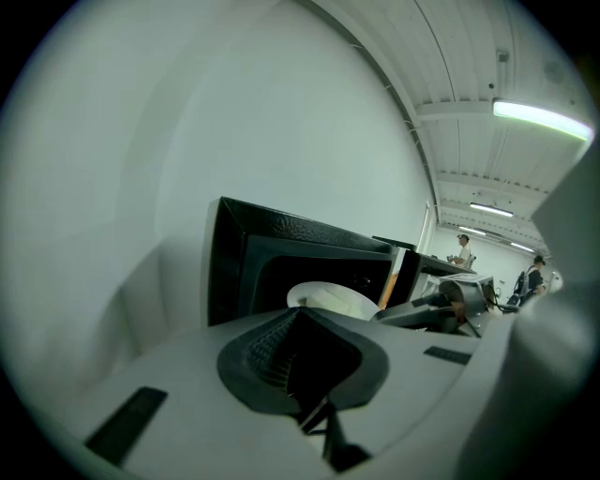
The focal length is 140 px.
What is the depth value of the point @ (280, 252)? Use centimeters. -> ~10.7 cm
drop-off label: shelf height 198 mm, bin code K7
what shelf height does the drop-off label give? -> The label gives a shelf height of 198 mm.
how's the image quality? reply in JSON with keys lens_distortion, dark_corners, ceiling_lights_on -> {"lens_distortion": "strong fisheye", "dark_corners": true, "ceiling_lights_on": true}
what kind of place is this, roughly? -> Indoor workspace with white walls
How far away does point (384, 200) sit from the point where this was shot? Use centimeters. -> ~116.8 cm
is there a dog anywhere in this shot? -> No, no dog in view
